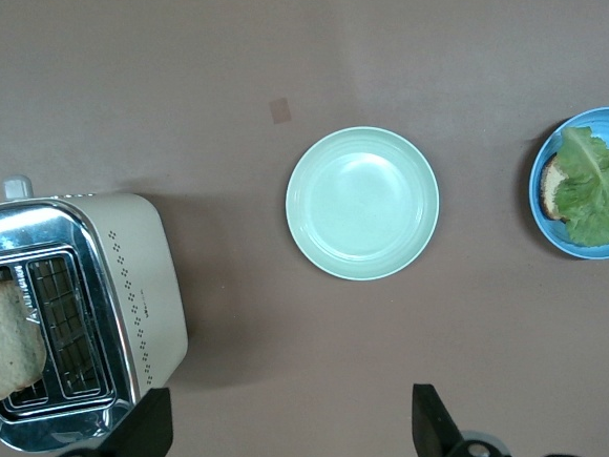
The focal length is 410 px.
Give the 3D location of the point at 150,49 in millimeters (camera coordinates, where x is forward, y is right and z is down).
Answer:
(534, -197, -229)

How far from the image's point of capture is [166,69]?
53.6 cm

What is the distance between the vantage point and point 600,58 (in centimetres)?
52.0

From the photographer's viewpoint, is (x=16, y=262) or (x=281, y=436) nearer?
(x=16, y=262)

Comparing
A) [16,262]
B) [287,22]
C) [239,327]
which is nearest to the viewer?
[16,262]

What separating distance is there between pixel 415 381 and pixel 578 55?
494mm

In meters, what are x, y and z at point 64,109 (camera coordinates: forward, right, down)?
(0.546, -0.313, -0.155)

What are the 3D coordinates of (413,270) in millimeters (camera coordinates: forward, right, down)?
(558, 151, 59)

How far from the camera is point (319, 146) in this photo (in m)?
0.52

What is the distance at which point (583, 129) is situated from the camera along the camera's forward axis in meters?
0.50

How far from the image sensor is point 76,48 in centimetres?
53.6

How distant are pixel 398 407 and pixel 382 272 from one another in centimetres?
20.9

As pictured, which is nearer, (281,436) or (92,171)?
(92,171)

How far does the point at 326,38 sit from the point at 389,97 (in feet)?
0.36

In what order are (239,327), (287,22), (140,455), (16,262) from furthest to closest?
(239,327) > (287,22) > (16,262) > (140,455)

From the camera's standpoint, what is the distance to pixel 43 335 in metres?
0.40

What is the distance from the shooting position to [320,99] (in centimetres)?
53.5

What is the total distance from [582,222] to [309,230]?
36.1cm

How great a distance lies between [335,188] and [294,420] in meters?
0.34

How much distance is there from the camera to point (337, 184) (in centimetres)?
53.9

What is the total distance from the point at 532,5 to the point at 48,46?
62.2 cm

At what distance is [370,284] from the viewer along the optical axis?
562 mm
